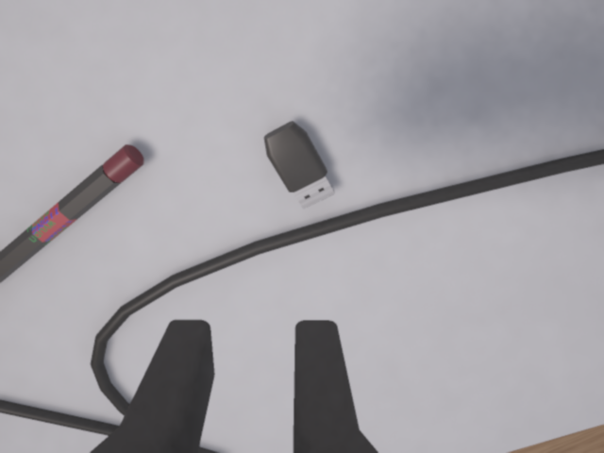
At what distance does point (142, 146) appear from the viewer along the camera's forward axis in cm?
19.6

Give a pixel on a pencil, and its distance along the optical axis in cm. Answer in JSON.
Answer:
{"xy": [70, 209], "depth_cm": 19.8}

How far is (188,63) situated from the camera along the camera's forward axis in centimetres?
18.2

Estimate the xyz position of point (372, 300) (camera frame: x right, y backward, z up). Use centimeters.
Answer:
(3.2, -23.5, -3.4)

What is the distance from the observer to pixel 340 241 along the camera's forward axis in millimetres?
220

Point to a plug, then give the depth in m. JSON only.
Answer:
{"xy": [298, 163], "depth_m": 0.193}

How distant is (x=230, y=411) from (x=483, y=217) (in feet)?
0.519

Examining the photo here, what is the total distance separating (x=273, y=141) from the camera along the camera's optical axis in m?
0.189

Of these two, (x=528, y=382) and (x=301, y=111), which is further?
(x=528, y=382)

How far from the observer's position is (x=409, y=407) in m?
0.270

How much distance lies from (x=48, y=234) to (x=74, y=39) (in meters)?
0.075

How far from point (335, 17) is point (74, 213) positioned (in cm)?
12.1

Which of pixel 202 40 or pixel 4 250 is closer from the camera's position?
pixel 202 40

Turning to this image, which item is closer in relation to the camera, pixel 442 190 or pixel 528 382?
pixel 442 190

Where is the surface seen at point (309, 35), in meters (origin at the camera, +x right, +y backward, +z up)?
(0.002, -0.179, 0.066)

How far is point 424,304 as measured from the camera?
23.8 centimetres

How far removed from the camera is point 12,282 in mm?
224

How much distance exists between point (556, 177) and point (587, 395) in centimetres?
13.2

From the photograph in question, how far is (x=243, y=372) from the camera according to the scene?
25.4 centimetres
